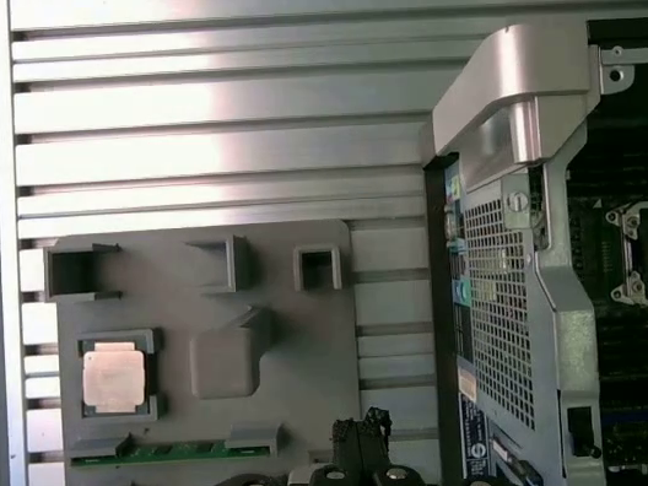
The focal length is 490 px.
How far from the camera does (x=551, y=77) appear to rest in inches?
7.79

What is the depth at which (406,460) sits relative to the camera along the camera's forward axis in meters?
0.357

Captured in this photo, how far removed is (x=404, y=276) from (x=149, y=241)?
7.54 inches

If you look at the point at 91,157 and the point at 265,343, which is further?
the point at 91,157

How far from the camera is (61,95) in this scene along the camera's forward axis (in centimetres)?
37.0

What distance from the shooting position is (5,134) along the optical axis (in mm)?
369

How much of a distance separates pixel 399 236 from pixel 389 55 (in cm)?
13.7

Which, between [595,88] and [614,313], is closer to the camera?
[595,88]

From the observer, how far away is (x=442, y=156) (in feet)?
1.038

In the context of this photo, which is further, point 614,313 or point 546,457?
point 614,313

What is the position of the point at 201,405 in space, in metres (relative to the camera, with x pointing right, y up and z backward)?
(-0.089, -0.119, -0.354)

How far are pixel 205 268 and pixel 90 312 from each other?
9.1 cm

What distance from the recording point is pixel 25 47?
0.372 m

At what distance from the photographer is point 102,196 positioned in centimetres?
36.7

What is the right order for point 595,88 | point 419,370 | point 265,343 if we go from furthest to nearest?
point 419,370 > point 265,343 > point 595,88

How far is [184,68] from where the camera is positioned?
1.215ft

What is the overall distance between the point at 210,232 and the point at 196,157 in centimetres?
5.8

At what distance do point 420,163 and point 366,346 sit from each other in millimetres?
143

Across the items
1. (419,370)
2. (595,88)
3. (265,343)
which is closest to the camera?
(595,88)

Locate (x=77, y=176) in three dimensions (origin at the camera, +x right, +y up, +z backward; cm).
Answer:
(-18.6, 5.1, -36.8)

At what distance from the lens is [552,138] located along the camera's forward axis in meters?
0.200

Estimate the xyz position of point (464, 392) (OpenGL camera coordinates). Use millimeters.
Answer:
(96, -102, -329)

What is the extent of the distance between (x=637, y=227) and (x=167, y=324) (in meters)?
0.347
